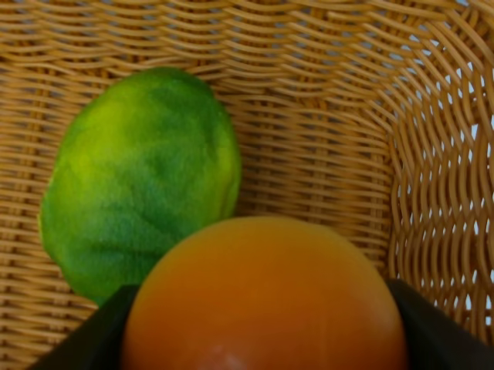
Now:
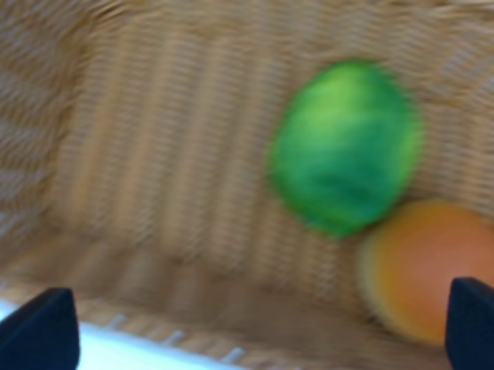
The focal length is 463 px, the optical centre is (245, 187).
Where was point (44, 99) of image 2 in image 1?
out of view
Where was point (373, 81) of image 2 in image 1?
[159, 97]
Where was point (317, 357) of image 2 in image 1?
out of view
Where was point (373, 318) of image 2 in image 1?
out of view
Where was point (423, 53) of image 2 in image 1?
[255, 49]
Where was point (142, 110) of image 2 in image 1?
out of view
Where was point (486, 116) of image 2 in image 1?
[354, 112]
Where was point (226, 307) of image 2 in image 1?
out of view
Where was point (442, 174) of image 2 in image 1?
[311, 189]
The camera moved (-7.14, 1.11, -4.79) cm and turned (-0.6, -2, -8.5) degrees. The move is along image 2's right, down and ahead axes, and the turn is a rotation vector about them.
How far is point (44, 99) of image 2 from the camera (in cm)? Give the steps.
Same point in image 1: out of view, so can't triangulate
Depth by eye ≈ 23.8 cm
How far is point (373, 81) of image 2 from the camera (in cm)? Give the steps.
Same point in image 1: (159, 97)
Lens distortion: small
Corrected for the turn = (159, 97) rotated by (0.6, 2, 8.5) degrees = (190, 82)
Shift in x = 190 - 373 = -183 px
Pixels from centre = 190 - 245 = -55 px
Depth = (focal length · move right - pixels from centre · move ahead) / shift = (463 · (-7.14) - (-55) · (-4.79)) / (-183) = (-3305.82 - 263.45) / (-183) = -3569.27 / (-183) = 19.5 cm
